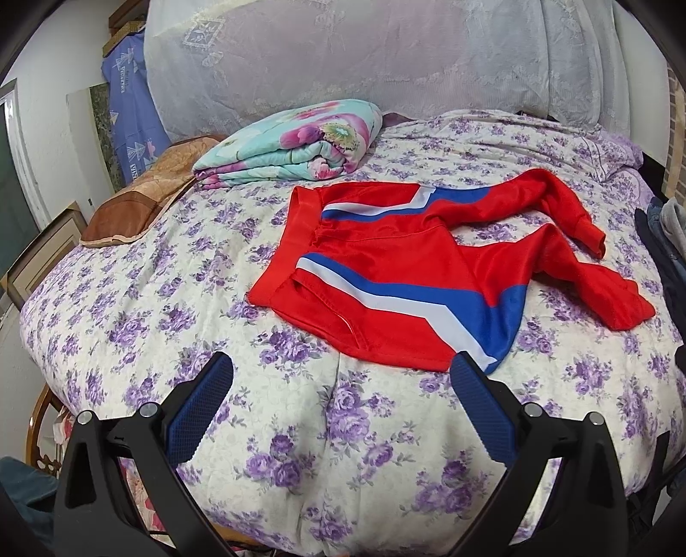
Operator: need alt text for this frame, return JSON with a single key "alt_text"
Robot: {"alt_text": "A red long-sleeved top with blue and white stripes spread on a purple floral sheet, with two black gripper fingers in the foreground"}
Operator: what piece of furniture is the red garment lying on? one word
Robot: Bed
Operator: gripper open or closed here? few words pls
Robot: Open, fingers apart
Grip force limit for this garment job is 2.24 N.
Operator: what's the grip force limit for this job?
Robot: The grip force limit is 2.24 N.
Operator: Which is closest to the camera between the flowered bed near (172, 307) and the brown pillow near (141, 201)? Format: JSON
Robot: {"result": "flowered bed"}
